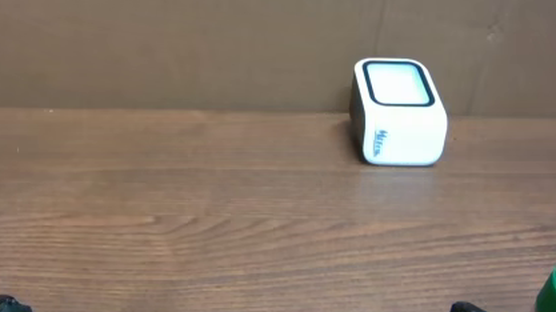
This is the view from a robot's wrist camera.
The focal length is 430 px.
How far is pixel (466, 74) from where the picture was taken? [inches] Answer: 24.8 inches
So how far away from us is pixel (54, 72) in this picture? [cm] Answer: 61.9 centimeters
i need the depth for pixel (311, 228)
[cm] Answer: 39.8 centimeters
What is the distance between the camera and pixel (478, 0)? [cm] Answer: 58.4 centimeters
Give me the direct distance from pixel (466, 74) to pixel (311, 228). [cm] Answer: 37.2 centimeters
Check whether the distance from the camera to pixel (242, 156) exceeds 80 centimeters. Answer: no
